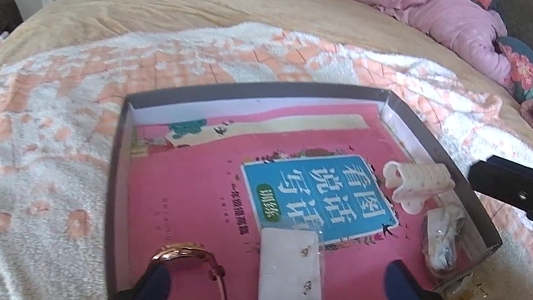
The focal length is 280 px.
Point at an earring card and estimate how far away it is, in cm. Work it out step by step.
Location: (290, 273)
Endpoints: (259, 272), (321, 275)
Apparent size = √((321 - 259)² + (275 - 272)²) = 62 px
True size ≈ 4.1 cm
Distance = focal length · true size / apparent size = 280 · 4.1 / 62 = 18.5 cm
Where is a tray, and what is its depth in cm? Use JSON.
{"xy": [115, 192], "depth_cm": 16.5}
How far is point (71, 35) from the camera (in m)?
0.404
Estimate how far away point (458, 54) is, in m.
0.802
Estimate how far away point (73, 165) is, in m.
0.199
